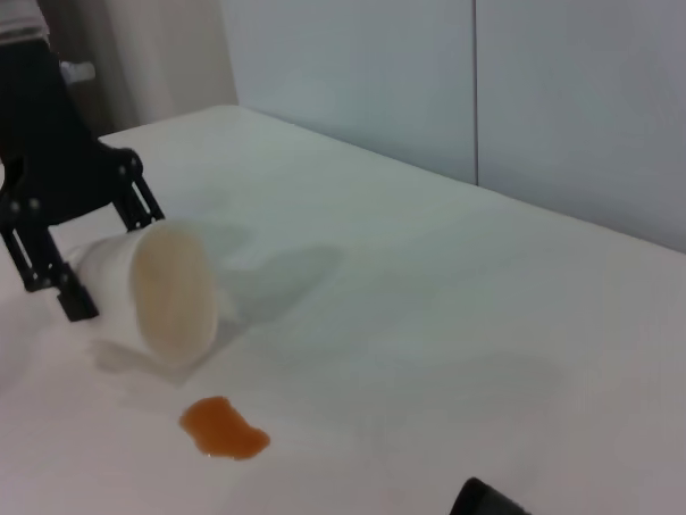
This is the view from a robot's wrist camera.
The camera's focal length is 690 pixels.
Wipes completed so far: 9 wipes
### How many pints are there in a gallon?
8 pints

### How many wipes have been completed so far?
So far, 9 wipes have been completed.

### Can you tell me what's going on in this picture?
A black robot gripper is by a pale cup-like object tipped on its side on a white surface, with an orange-brown patch of what looks like spilled liquid nearby.

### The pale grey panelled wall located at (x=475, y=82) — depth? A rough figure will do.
55 centimetres.

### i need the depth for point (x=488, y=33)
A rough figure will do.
52 centimetres.

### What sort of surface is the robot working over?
A smooth white tabletop

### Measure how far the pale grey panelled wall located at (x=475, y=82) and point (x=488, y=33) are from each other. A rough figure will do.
4 centimetres.

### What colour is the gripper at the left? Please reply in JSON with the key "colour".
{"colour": "black"}

